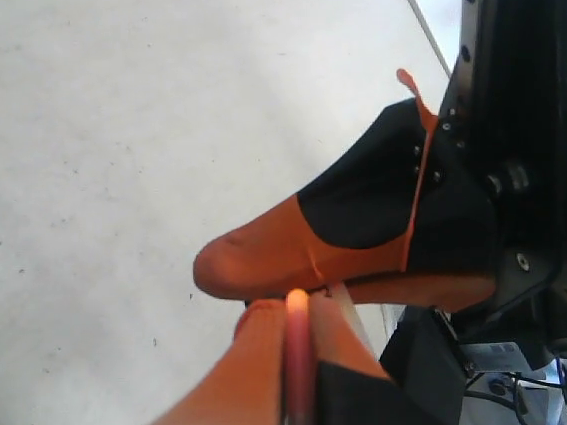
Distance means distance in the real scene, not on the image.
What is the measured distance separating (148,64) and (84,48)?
43 millimetres

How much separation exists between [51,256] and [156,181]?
7.9 cm

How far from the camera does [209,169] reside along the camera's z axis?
34.0cm

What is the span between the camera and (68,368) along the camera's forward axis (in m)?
0.24

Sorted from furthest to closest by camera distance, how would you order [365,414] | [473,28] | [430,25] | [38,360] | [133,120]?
[430,25], [133,120], [38,360], [473,28], [365,414]

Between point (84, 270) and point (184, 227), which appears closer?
point (84, 270)

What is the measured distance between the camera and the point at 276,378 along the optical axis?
0.08 m

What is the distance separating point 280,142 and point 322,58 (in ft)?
0.41

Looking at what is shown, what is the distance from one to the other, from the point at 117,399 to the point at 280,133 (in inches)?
9.02

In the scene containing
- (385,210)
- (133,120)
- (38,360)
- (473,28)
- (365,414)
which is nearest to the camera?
(365,414)

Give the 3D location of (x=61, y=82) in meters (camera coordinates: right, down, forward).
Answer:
(-0.126, -0.074, 0.282)

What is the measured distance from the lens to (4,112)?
25.6 cm

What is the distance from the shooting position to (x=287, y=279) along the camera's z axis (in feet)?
0.52

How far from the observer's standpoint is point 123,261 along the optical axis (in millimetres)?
279

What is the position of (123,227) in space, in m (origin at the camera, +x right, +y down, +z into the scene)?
(-0.091, 0.008, 0.284)

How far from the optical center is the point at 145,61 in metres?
0.33

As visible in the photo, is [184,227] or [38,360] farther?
[184,227]

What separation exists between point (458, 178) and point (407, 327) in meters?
0.30

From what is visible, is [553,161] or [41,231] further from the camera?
[41,231]

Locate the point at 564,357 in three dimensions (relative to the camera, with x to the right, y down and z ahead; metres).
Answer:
(0.221, 0.114, 0.390)

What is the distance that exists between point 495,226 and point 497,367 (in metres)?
0.34

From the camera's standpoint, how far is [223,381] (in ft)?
0.26

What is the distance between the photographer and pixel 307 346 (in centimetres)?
9.2
